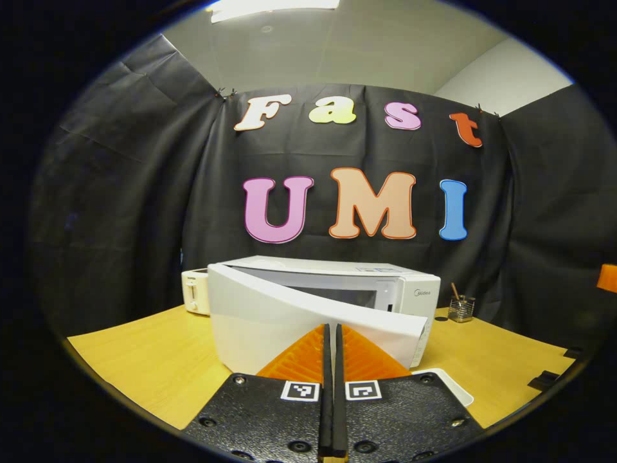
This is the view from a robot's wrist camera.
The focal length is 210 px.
Input: Compared with the microwave door at (280, 322), is the surface at (185, 357) farther from the camera?
Output: Yes
Input: Give me the difference in range between the surface at (394, 99) and the surface at (351, 379), the first being farther. Reply in plain English.
Output: By about 0.766 meters.
Input: What's the length of the vector from the surface at (185, 357) to the microwave door at (280, 322)? Reply in plain English.
Output: Just about 0.344 meters.
Input: what depth is the surface at (331, 258) at
Reply in plain English.
Output: Roughly 0.780 meters.
Input: What's the z-distance of the surface at (253, 314) from the camera? Reply in plain English.
Output: Roughly 0.206 meters from the viewpoint.
Input: How far away does the surface at (213, 355) sit from the point where this was shot? Reply in plain English.
Output: 0.347 meters or so.
Input: What is the depth value of the surface at (448, 314)? Reply in plain English.
Output: Around 0.584 meters.
